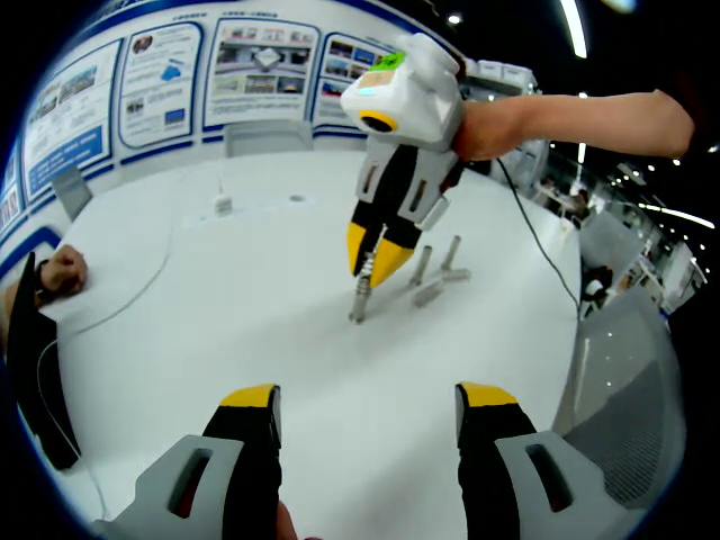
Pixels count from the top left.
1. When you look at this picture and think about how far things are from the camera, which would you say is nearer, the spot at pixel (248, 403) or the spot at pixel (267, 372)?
The spot at pixel (248, 403)
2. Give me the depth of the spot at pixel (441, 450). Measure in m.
0.151 m
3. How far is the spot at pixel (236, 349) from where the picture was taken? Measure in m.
0.196 m
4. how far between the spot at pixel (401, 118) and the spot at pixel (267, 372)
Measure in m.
0.219 m
